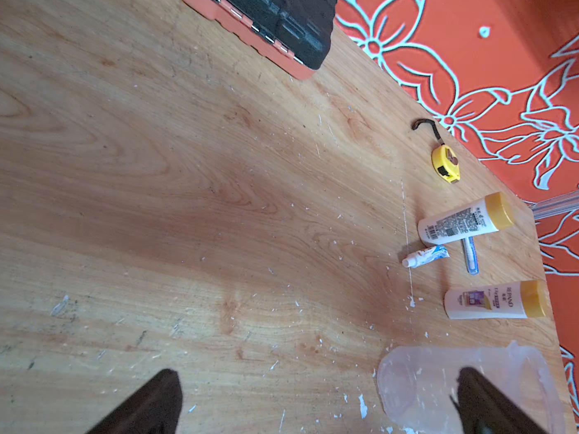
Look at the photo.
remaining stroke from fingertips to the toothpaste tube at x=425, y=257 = 26.1 cm
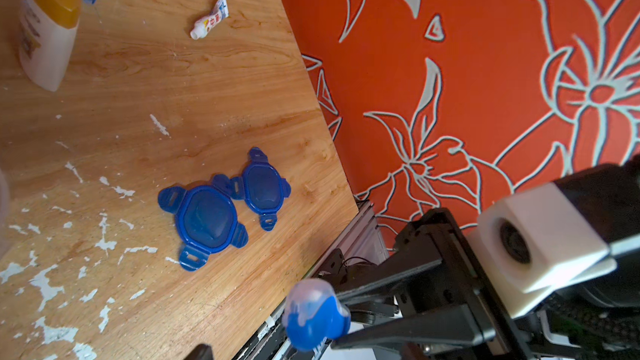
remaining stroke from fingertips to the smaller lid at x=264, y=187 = 33.5 cm
